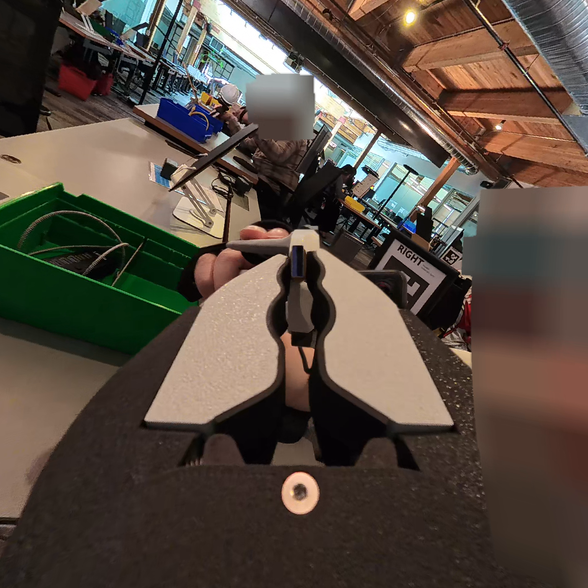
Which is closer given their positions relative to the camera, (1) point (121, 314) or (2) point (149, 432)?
(2) point (149, 432)

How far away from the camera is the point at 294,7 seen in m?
4.598

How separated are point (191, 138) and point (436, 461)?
2.051 meters

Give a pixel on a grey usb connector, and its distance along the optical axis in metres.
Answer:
(297, 311), 0.171 metres

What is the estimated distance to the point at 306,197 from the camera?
2.322 metres

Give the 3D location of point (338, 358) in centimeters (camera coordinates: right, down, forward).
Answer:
(1.2, 1.6, 7.9)

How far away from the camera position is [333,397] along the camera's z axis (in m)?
0.071

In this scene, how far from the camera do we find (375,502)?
0.050 meters

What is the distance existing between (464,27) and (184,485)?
567.4cm

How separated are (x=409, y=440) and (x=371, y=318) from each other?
1.43 inches

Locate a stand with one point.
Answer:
[201, 206]

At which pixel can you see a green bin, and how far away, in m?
(56,307), 0.375 m

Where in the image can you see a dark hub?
(71,261)

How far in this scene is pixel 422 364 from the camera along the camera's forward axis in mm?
77

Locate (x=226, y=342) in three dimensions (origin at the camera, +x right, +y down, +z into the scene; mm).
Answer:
(-18, 13, 84)

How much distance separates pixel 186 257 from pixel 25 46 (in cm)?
127.5

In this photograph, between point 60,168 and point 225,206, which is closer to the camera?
point 60,168

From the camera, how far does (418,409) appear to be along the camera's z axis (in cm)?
6.7

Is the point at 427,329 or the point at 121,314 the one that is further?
the point at 121,314

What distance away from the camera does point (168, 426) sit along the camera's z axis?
0.065 m

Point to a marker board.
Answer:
[414,275]

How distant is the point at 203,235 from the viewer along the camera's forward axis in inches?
37.81
